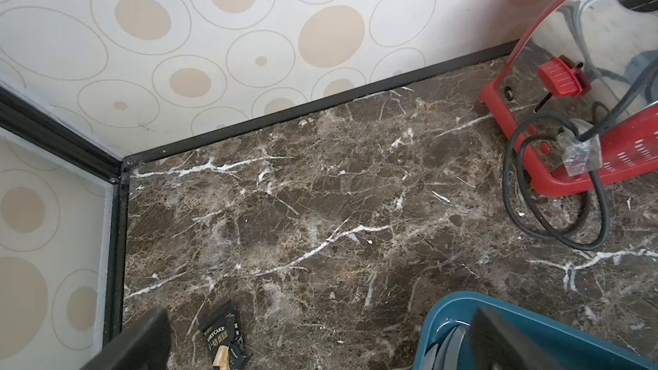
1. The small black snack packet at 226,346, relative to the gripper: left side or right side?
left
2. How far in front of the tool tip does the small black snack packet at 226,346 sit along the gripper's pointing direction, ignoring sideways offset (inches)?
6.6
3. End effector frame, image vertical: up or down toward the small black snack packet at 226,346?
down
